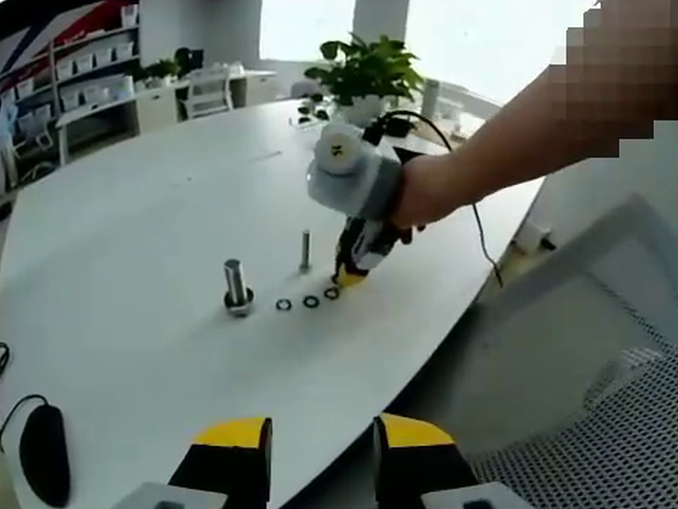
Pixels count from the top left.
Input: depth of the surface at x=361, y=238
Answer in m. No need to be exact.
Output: 0.31 metres
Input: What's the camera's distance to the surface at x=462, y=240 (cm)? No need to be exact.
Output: 51 centimetres
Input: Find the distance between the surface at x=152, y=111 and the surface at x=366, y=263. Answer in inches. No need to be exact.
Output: 135 inches
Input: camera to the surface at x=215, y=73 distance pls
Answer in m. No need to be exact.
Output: 2.76 metres
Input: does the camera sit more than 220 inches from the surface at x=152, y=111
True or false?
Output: false
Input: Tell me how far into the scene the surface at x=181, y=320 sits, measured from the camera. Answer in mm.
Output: 319 millimetres
